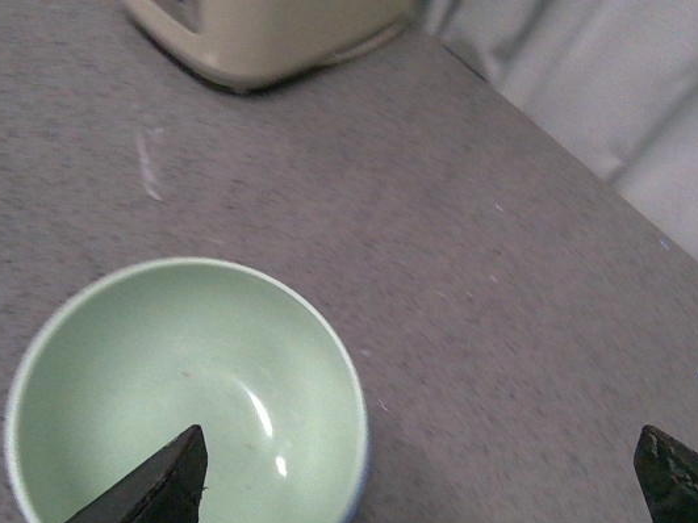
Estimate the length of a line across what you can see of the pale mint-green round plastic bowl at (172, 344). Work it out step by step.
Actual size ~ 14.3 cm
Opposite edges: (32, 340), (351, 513)
Size in the image = sqrt((351 - 32)**2 + (513 - 340)**2) = 363 px
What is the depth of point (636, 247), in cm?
46.1
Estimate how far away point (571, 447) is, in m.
0.333
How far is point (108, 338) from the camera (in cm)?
23.3
